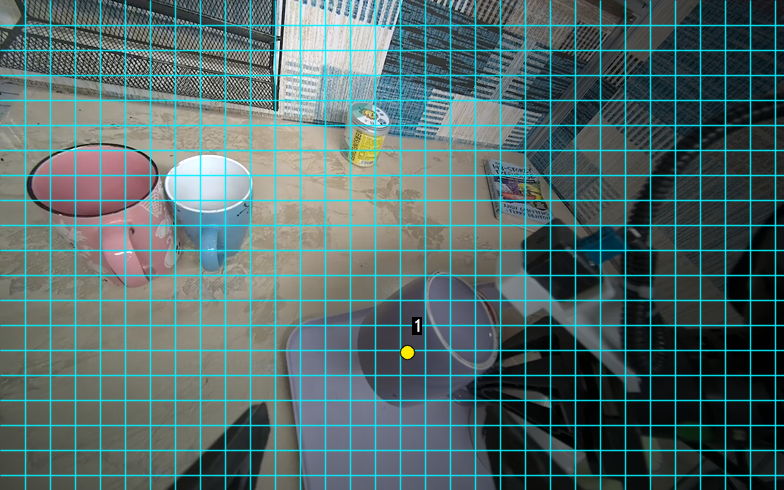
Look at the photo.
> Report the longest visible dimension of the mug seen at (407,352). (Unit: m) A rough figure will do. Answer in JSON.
{"estimate_m": 0.12}
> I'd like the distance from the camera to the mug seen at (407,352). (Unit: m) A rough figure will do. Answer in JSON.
{"estimate_m": 0.20}
